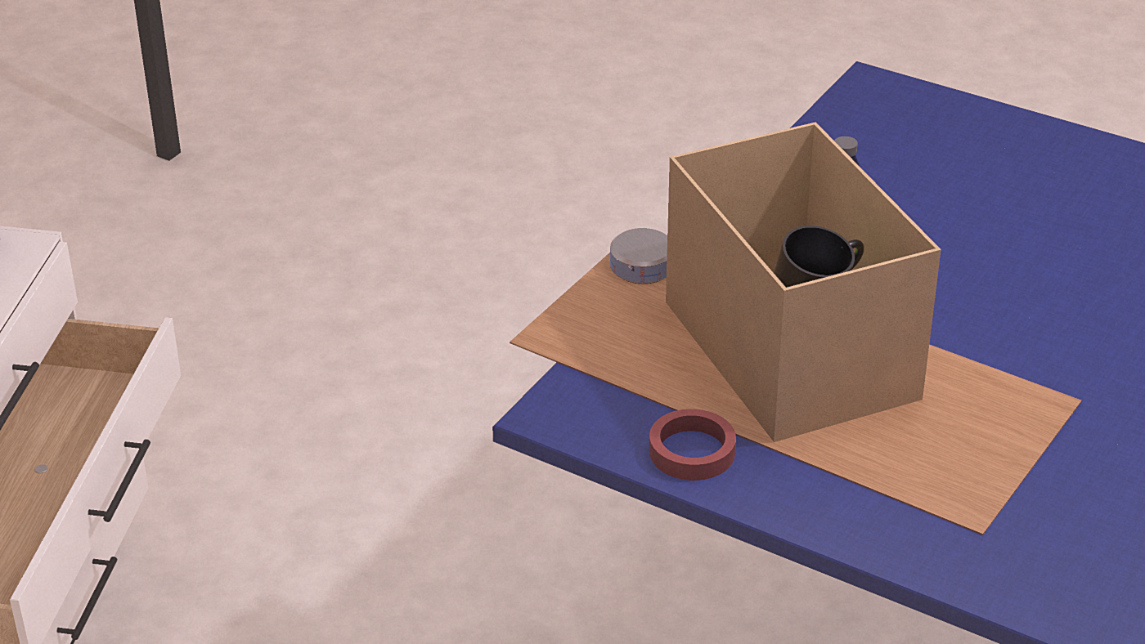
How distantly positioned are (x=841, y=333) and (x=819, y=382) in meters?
0.07

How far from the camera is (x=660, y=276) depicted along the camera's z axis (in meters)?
2.71

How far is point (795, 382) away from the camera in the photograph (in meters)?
2.41

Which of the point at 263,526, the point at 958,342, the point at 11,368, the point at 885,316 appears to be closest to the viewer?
the point at 885,316

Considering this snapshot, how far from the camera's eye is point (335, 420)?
3759mm

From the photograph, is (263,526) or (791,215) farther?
(263,526)

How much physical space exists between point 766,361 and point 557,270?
1729 millimetres

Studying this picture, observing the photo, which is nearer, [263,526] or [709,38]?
[263,526]

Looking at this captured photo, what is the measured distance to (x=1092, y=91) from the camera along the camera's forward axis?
4.66 metres

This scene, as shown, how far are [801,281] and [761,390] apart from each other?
14.5 cm

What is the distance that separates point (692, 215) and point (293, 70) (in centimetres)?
239.9

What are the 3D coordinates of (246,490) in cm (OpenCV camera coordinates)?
(-56.1, 29.0, 361.0)

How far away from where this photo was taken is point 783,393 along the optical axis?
95.13 inches

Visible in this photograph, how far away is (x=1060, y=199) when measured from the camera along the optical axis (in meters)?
2.87

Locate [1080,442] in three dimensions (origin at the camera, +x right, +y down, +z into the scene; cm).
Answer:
(59.5, 14.1, 245.7)

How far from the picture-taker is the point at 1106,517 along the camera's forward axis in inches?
92.65

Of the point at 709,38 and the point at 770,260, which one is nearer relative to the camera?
the point at 770,260

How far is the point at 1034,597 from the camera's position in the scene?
2.25 m

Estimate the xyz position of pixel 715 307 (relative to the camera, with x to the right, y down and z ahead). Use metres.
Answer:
(0.172, -0.017, 2.525)

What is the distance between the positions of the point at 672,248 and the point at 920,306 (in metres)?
0.34

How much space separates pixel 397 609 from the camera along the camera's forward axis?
3.38 m

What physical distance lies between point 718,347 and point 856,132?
23.43 inches

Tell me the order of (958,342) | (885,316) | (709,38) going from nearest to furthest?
1. (885,316)
2. (958,342)
3. (709,38)
